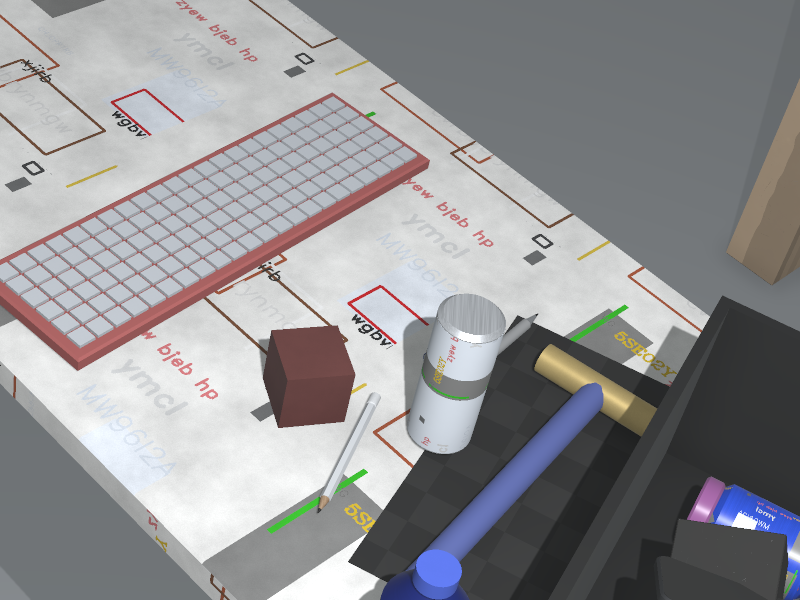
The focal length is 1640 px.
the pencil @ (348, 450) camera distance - 1.28 m.
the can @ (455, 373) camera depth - 1.24 m.
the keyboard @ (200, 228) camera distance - 1.43 m.
